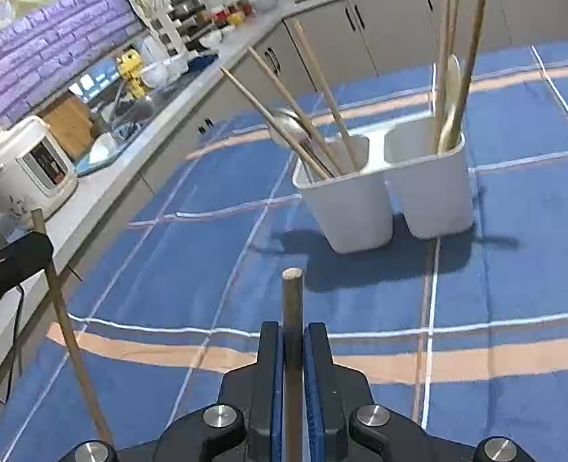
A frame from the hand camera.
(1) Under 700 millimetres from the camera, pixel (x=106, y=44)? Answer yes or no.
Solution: no
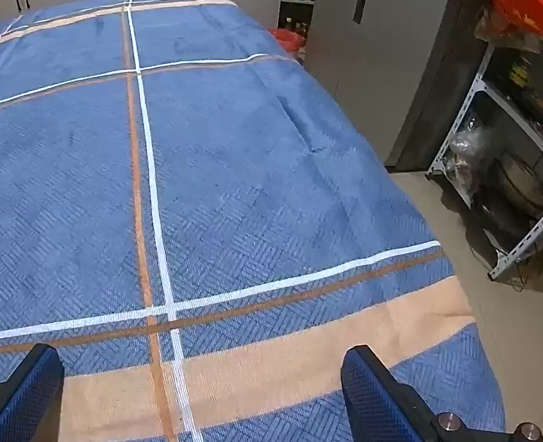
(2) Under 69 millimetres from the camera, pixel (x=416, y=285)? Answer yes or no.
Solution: no
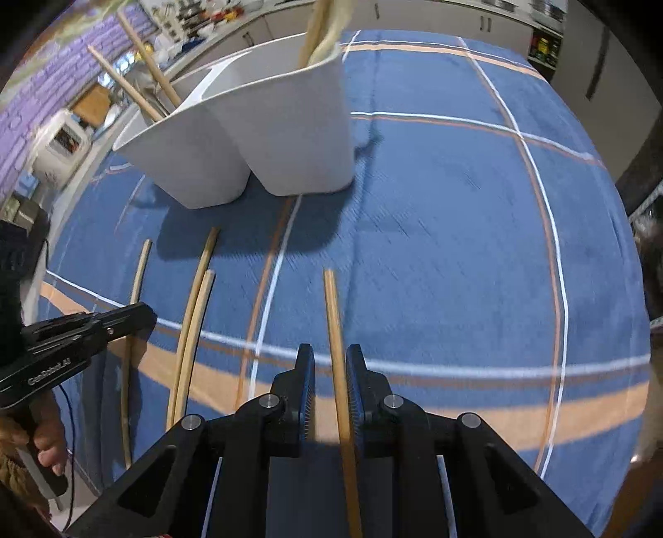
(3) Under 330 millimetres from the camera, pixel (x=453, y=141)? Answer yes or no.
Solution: yes
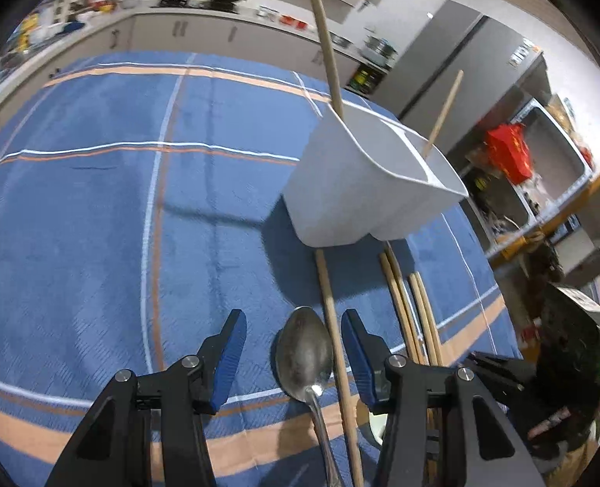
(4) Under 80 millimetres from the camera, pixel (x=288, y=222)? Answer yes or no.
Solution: no
